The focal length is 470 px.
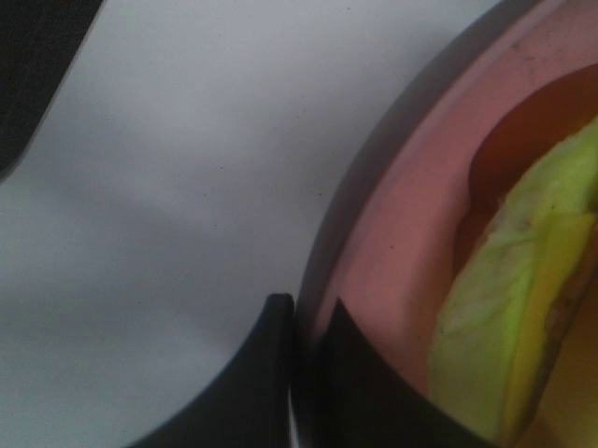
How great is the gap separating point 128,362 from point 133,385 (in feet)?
0.052

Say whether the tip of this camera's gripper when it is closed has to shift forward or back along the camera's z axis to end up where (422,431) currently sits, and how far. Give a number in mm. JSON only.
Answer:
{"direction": "back", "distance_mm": 58}

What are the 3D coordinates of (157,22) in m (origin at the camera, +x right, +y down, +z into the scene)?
(-0.055, -0.072, 0.184)

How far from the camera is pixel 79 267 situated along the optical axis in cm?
21.2

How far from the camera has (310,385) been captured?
9.8 cm

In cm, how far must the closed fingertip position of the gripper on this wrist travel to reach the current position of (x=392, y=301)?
2.6

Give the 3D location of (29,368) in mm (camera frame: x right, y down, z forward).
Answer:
(-127, 76, 222)

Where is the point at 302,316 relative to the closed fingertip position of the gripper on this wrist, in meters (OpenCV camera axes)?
(0.001, -0.007, -0.020)

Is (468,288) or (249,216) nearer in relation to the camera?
(468,288)

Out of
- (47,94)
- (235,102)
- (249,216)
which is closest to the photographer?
(47,94)

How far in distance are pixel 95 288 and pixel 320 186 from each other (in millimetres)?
118

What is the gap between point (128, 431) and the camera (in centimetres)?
25.8

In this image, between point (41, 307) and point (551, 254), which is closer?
point (551, 254)

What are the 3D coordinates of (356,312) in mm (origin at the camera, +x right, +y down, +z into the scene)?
(15, 27, 121)

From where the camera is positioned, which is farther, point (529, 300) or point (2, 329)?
point (2, 329)

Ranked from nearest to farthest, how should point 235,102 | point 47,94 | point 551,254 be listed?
point 551,254 → point 47,94 → point 235,102

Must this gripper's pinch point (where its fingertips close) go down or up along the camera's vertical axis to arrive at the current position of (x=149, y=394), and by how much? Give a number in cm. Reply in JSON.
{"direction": "down", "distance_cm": 7.0}

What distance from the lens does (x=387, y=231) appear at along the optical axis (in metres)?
0.117

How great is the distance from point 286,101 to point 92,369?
0.533 ft

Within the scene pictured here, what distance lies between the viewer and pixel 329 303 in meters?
0.097

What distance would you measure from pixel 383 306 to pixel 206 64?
128mm

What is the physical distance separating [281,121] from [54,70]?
0.094 meters

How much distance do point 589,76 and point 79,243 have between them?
0.197 m

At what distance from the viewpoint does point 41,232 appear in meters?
0.200

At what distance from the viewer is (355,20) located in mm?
212

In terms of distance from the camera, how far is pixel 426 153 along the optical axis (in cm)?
11.2

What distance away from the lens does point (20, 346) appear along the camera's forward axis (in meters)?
0.216
